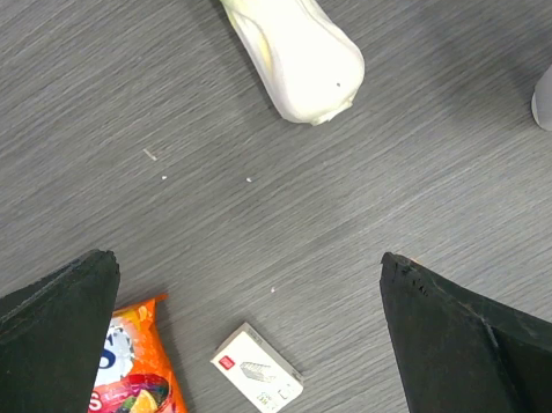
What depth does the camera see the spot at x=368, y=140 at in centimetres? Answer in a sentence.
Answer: Measured from the camera, the spot at x=368, y=140 is 28.7cm away.
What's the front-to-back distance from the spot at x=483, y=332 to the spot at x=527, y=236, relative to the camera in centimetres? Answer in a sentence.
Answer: Along the optical axis, the spot at x=527, y=236 lies beyond the spot at x=483, y=332 by 19.9cm.
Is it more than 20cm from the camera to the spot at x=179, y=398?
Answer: yes
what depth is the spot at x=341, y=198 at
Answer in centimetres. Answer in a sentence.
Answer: Judging by eye, the spot at x=341, y=198 is 28.9cm from the camera.
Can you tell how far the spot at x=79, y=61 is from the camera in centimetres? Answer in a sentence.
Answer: Relative to the camera, the spot at x=79, y=61 sits at a depth of 29.4cm.
